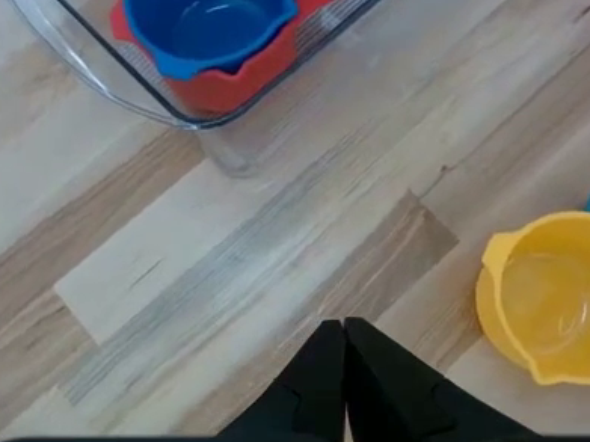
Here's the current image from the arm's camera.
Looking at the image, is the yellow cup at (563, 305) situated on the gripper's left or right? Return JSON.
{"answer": "right"}
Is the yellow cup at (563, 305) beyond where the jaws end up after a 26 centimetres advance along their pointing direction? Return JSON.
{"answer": false}
